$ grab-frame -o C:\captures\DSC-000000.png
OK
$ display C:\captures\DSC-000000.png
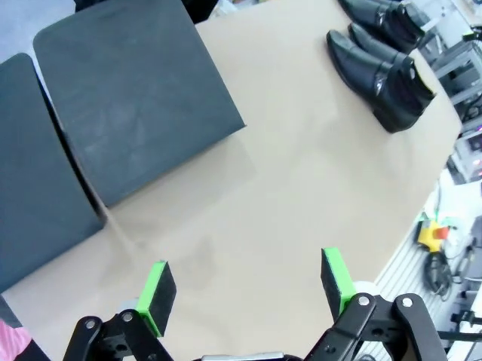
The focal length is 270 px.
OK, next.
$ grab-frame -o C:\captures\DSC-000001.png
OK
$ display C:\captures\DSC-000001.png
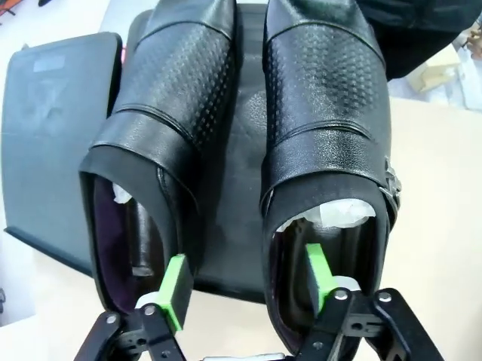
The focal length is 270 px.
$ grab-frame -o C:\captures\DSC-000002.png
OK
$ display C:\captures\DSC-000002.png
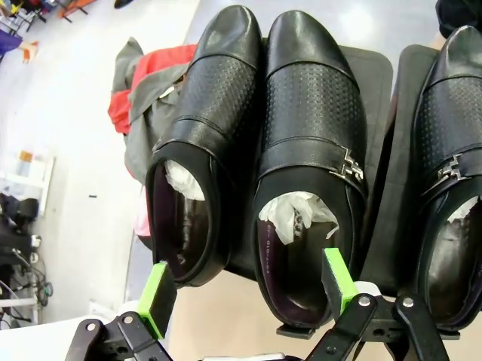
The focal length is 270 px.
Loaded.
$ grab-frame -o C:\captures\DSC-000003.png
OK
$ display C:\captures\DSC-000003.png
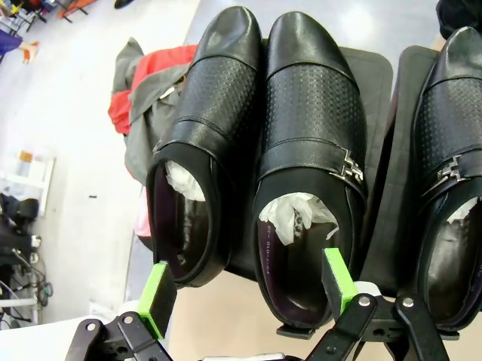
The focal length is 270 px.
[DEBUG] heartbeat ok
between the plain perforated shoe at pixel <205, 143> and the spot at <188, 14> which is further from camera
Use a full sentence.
Comparing how far the plain perforated shoe at pixel <205, 143> and the spot at <188, 14> are from the camera, the farther is the spot at <188, 14>.
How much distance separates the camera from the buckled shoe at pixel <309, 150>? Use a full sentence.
The buckled shoe at pixel <309, 150> has a depth from the camera of 6.6 inches.
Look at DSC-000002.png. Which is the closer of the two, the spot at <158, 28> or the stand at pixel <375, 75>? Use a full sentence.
Comparing the spot at <158, 28> and the stand at pixel <375, 75>, the smaller distance from the camera belongs to the stand at pixel <375, 75>.
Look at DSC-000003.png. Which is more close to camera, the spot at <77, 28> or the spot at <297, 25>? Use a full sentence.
Comparing the spot at <77, 28> with the spot at <297, 25>, the nearer to the camera is the spot at <297, 25>.
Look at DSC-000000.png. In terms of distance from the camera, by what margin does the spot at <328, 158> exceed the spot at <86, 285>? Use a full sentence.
From the camera, the spot at <328, 158> is more distant than the spot at <86, 285> by 6.5 inches.
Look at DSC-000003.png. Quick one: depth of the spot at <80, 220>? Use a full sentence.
The spot at <80, 220> lies at roughly 66.8 inches from the camera.
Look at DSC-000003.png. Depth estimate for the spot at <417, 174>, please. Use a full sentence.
Looking through the camera, the spot at <417, 174> is about 7.8 inches away.
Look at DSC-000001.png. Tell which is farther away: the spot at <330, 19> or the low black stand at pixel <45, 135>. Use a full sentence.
Between the spot at <330, 19> and the low black stand at pixel <45, 135>, the object deeper in the scene is the low black stand at pixel <45, 135>.
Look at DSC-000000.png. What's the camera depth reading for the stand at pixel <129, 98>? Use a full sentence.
The distance between the camera and the stand at pixel <129, 98> comes out to 12.1 inches.
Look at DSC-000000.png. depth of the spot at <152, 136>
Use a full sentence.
The distance between the camera and the spot at <152, 136> comes out to 12.6 inches.
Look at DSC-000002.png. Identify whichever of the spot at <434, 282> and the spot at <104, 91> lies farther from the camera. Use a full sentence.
In terms of distance to the camera, between the spot at <434, 282> and the spot at <104, 91> the larger belongs to the spot at <104, 91>.
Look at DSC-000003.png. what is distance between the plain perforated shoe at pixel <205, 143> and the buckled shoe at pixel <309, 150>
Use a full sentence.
Measured point to point, the plain perforated shoe at pixel <205, 143> and the buckled shoe at pixel <309, 150> are 3.0 inches apart.
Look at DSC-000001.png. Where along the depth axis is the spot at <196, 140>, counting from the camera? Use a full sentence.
In camera coordinates, the spot at <196, 140> has a depth of 6.1 inches.
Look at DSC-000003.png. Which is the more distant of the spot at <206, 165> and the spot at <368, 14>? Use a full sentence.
Seen from the camera, of the spot at <206, 165> and the spot at <368, 14> the further one is the spot at <368, 14>.
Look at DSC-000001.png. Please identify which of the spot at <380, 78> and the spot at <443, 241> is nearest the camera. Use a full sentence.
Depth-wise, of the spot at <380, 78> and the spot at <443, 241>, the nearer is the spot at <380, 78>.
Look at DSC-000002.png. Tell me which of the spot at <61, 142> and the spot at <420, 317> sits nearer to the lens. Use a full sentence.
Looking at the spot at <61, 142> and the spot at <420, 317>, the camera sits closer to the spot at <420, 317>.
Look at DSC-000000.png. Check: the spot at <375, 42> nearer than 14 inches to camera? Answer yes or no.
No.
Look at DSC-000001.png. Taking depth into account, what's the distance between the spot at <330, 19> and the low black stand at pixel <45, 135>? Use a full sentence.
Measured point to point, the spot at <330, 19> and the low black stand at pixel <45, 135> are 11.6 inches apart.
